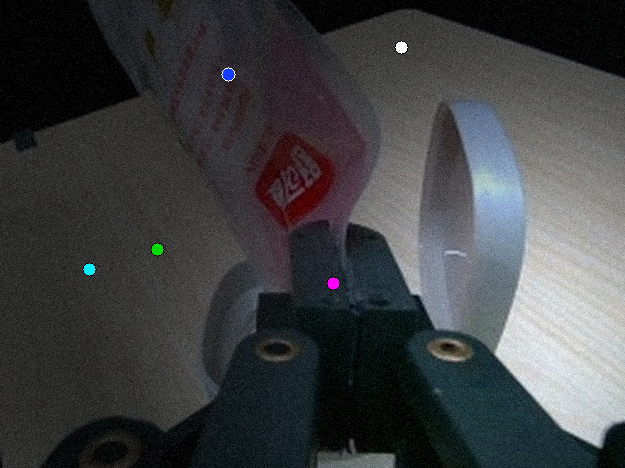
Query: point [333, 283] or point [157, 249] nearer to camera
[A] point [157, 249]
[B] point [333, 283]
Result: [B] point [333, 283]
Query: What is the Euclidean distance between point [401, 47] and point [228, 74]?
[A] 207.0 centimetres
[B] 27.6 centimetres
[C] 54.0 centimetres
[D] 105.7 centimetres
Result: [C] 54.0 centimetres
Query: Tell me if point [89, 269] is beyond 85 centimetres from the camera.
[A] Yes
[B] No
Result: [B] No
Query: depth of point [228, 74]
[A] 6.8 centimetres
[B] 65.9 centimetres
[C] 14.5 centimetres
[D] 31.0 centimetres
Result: [C] 14.5 centimetres
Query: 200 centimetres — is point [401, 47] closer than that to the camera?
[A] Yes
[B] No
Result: [A] Yes
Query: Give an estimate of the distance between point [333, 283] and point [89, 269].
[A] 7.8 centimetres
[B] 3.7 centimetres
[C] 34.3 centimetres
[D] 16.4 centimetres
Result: [C] 34.3 centimetres
